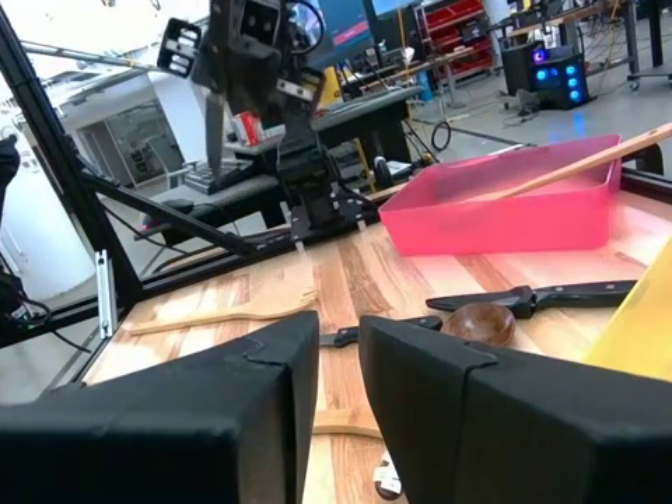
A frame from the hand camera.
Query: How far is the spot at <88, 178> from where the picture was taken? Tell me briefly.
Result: 711 millimetres, roughly.
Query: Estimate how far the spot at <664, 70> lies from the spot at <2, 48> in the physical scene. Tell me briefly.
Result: Somewhere around 5296 millimetres.
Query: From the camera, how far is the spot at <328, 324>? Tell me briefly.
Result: Approximately 506 millimetres.
